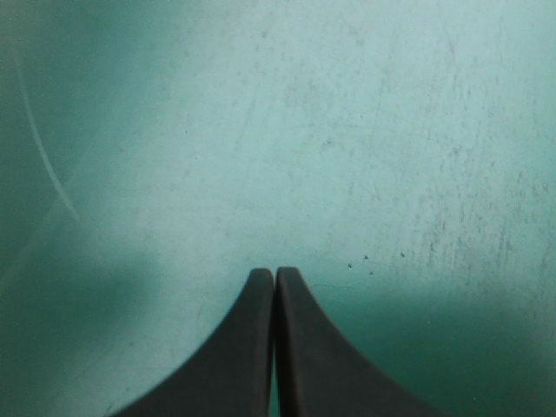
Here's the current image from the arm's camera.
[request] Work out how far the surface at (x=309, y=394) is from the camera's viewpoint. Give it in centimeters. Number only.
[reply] 6.3
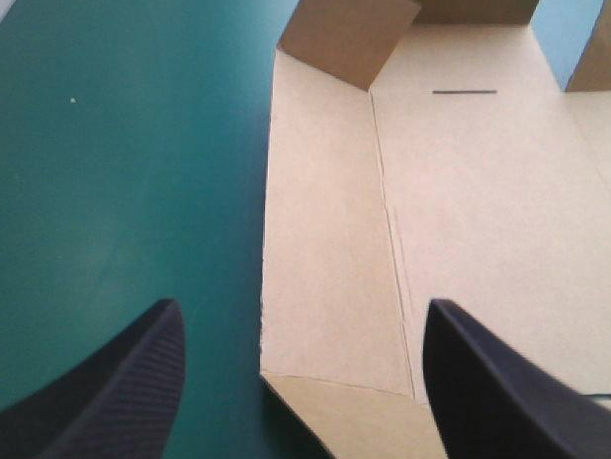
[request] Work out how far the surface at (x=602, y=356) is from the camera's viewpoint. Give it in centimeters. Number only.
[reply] 31.0
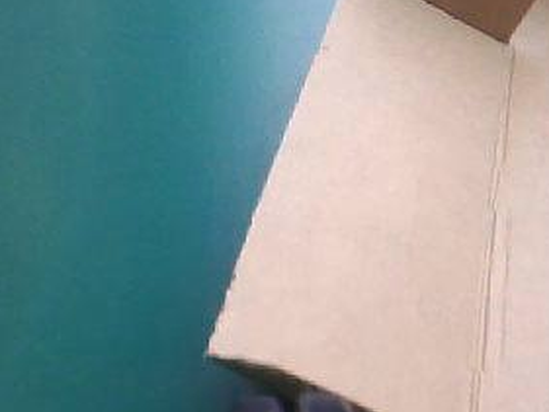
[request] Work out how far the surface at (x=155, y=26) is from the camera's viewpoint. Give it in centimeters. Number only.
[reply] 56.4
